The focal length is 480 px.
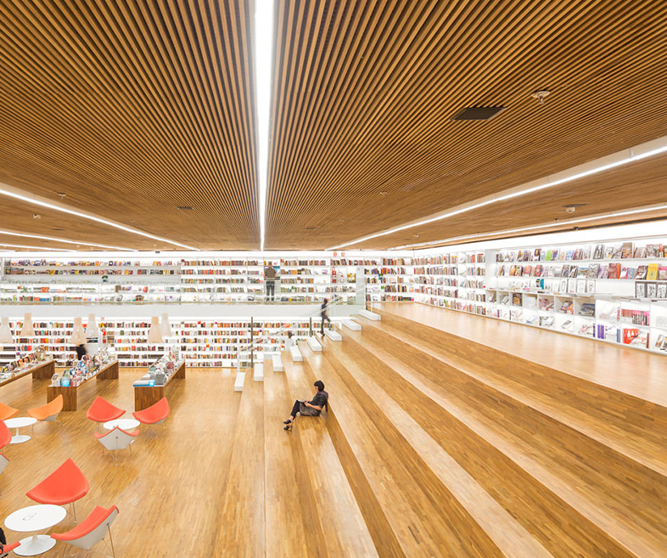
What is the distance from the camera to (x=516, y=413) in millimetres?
5377

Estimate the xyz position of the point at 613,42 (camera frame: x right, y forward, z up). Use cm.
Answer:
(137, 258, 120)

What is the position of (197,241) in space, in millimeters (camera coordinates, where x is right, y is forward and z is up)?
(-3933, 13275, 1092)

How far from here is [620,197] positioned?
7.24 m

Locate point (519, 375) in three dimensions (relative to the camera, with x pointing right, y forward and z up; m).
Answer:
(2.21, 6.37, -1.15)

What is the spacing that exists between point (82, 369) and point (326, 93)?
30.7 ft

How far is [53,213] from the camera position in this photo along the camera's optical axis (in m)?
7.34

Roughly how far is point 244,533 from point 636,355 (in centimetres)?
575

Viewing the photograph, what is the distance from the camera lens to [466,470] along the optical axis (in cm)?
474

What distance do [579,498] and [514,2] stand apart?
11.2 feet

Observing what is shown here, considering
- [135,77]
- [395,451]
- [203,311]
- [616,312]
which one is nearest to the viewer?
[135,77]

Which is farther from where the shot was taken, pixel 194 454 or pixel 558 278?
pixel 558 278

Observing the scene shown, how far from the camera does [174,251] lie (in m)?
17.1

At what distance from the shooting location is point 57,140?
3.70 m

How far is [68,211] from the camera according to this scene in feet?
23.5

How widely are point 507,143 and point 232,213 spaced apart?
5029 millimetres

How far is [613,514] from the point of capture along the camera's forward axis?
3.71 metres

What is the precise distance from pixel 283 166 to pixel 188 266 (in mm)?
14222

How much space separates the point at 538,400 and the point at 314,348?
700 cm

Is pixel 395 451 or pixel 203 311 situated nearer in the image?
pixel 395 451

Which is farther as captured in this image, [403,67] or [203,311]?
[203,311]

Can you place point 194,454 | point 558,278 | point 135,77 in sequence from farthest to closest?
point 558,278, point 194,454, point 135,77

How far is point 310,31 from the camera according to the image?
7.70ft
